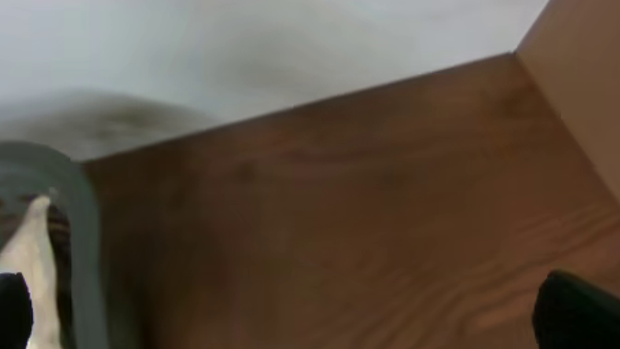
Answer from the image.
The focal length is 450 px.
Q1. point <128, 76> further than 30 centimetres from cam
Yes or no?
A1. Yes.

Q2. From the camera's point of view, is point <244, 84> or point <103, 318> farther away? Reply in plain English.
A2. Point <244, 84> sits farther back.

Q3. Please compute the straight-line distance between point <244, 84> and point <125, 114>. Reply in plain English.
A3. Estimated: 15.2 centimetres.

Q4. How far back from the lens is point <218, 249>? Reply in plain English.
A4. About 55.0 centimetres.

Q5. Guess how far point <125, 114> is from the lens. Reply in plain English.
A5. Looks like 53.6 centimetres.

